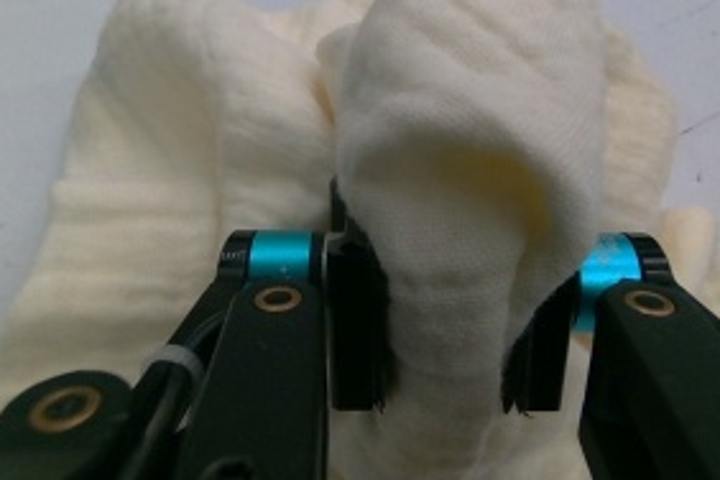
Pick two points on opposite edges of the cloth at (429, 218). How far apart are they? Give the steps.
Actual span ≈ 15.5 cm
Endpoints: (52, 218), (711, 218)
Apparent span = 711 - 52 = 659 px
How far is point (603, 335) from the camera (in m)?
0.07
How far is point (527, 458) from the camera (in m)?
0.09
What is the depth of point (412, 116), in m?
0.07
